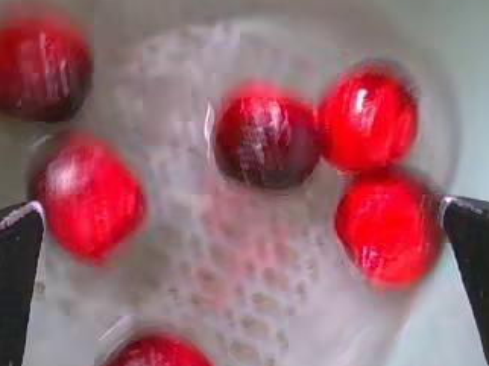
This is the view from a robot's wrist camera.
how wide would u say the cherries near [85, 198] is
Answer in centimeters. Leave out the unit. 2.8
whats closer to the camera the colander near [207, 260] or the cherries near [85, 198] cherries
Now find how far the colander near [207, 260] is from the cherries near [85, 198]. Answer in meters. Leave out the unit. 0.044
